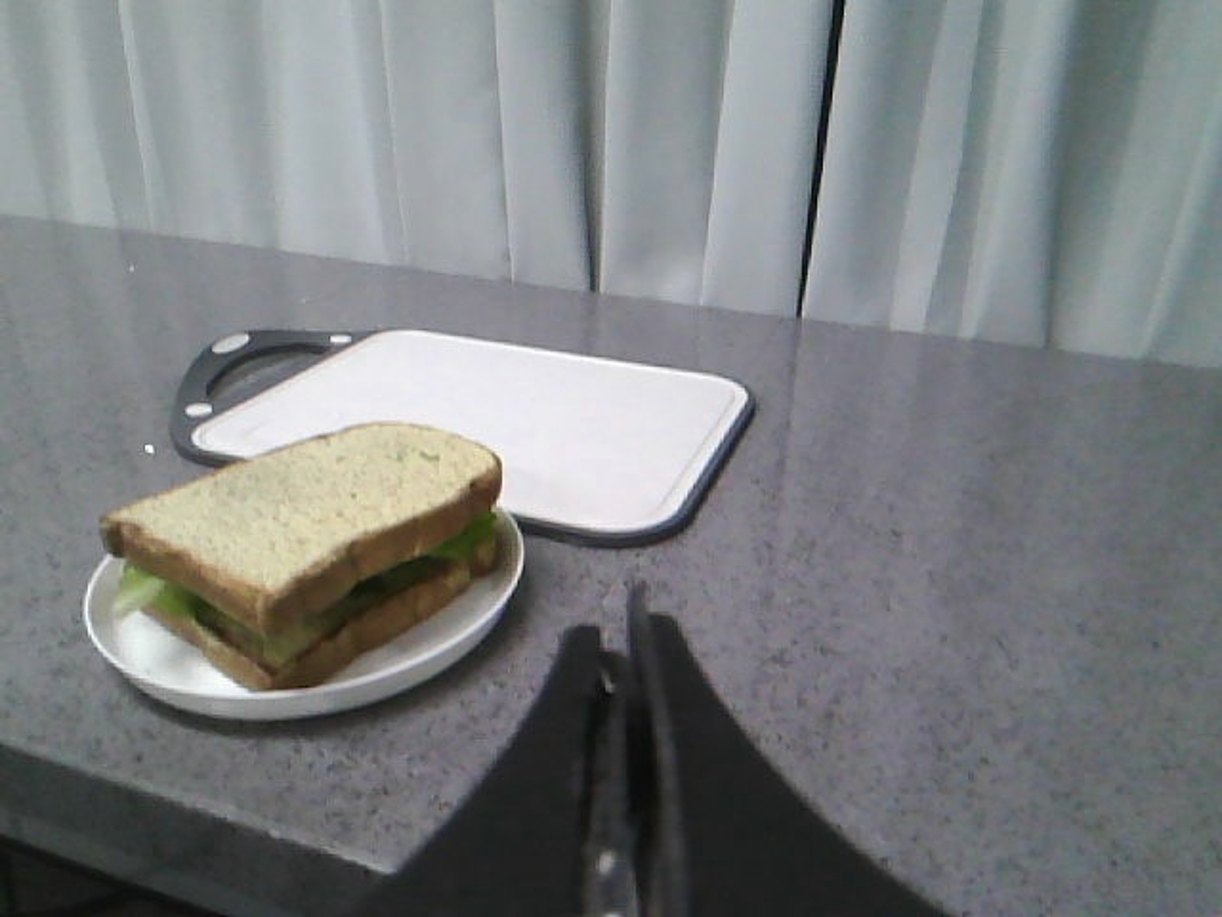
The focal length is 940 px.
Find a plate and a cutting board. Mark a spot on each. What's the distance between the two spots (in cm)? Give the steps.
Plate: at (159, 660), depth ≈ 38.7 cm
Cutting board: at (613, 447), depth ≈ 57.0 cm
Offset across the image ≈ 20.5 cm
Depth offset = 57.0 − 38.7 = 18.3 cm
Total distance = √(offset across the image² + depth offset²) = √(20.5² + 18.3²) = 27.5 cm
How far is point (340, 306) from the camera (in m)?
0.83
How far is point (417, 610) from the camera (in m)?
0.41
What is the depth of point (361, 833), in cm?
31.3
